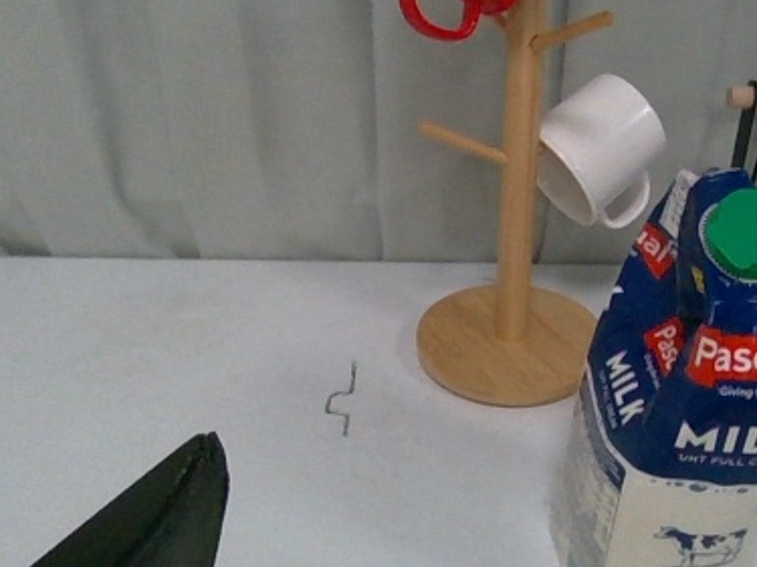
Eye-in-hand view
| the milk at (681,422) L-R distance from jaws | right: 7 centimetres |
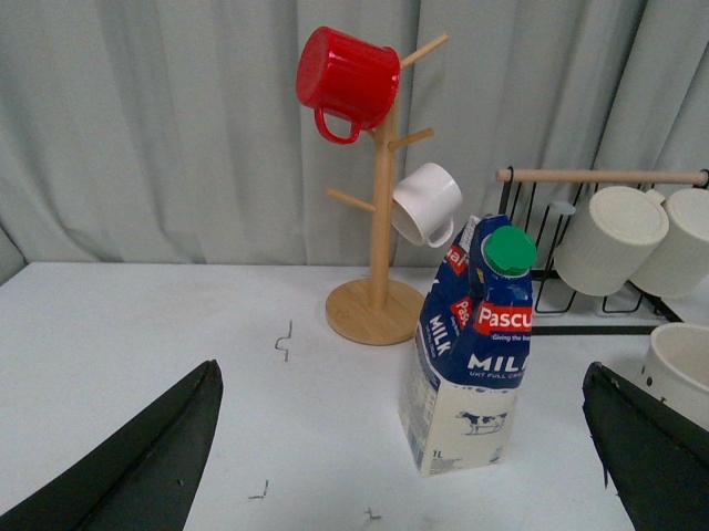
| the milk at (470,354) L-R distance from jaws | right: 7 centimetres |
